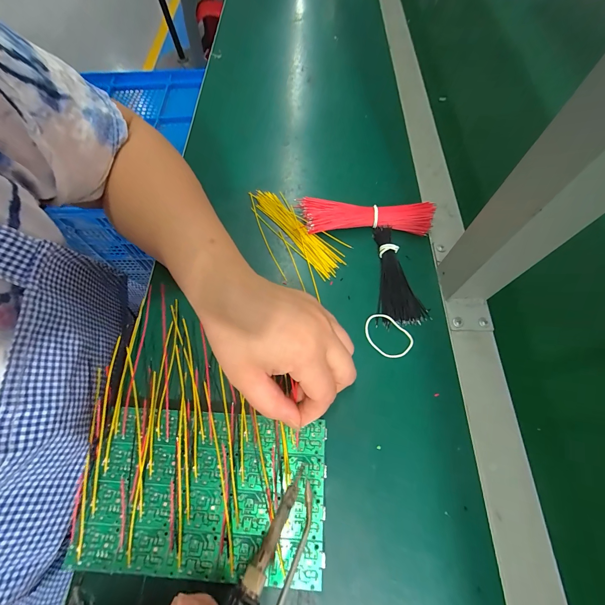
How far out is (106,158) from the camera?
23.8cm

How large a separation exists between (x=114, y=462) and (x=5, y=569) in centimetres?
7.4

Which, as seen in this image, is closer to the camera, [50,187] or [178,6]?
[50,187]

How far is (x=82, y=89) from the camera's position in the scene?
0.223m

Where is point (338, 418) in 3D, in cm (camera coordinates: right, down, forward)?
(3.0, 9.6, 23.5)

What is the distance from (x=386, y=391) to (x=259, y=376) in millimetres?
117

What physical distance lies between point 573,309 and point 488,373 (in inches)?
18.86

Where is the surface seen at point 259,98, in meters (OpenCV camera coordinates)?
(-0.205, -0.960, 1.329)

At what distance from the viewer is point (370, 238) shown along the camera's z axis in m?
0.306

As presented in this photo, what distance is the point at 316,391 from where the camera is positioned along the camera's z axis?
185mm

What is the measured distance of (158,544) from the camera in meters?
0.194

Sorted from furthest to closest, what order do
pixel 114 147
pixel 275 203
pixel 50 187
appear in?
pixel 275 203, pixel 114 147, pixel 50 187

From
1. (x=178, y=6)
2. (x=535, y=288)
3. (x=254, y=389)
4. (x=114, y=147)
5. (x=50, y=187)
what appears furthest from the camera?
(x=178, y=6)

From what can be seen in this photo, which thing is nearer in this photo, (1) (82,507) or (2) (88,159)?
(1) (82,507)

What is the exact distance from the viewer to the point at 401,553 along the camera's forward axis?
20.0cm

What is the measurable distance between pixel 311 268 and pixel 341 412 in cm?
14.3

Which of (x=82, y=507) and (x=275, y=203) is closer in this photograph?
(x=82, y=507)

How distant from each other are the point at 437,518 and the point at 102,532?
0.239m

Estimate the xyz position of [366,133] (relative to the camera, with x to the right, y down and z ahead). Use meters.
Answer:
(0.213, -0.567, 0.946)

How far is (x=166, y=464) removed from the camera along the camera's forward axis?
21.4 cm

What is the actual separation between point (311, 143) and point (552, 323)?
1.146 metres

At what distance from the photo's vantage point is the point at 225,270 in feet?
0.663

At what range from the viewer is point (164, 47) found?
2.004 m
